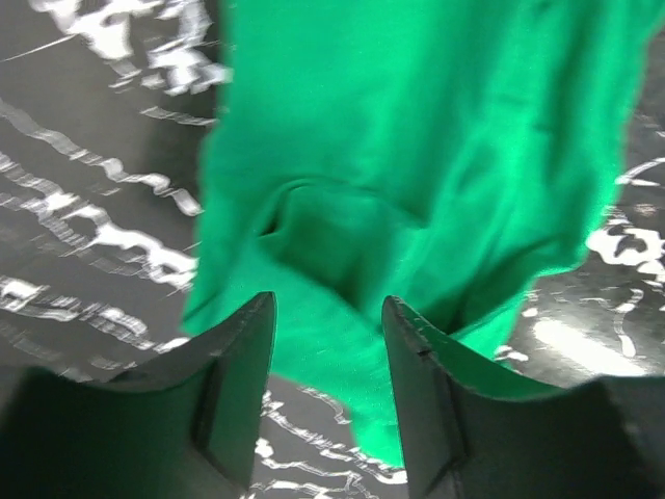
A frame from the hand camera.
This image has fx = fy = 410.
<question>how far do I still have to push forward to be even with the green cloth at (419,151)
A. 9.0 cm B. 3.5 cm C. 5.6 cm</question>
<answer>C</answer>
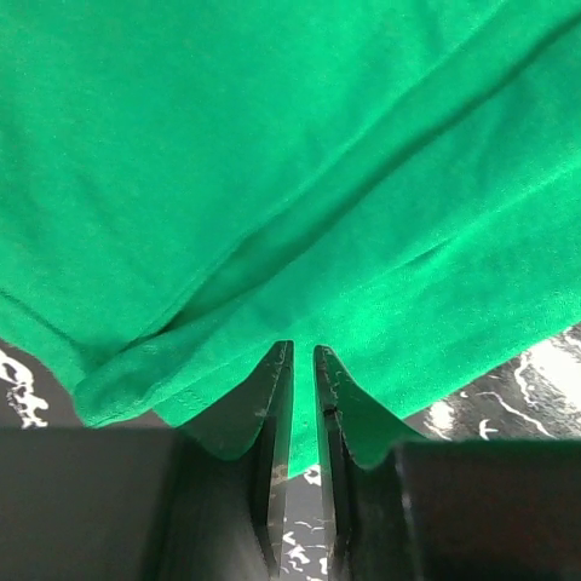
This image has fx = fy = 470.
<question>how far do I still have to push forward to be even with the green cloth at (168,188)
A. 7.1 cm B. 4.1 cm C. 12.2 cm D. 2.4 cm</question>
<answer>B</answer>
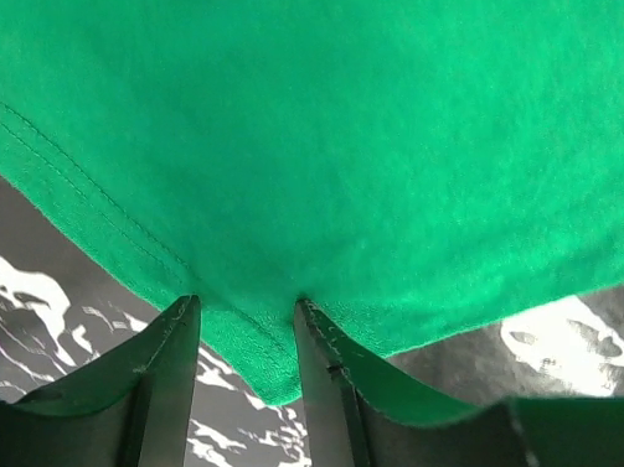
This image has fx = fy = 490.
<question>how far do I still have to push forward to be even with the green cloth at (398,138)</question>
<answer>1.3 cm</answer>
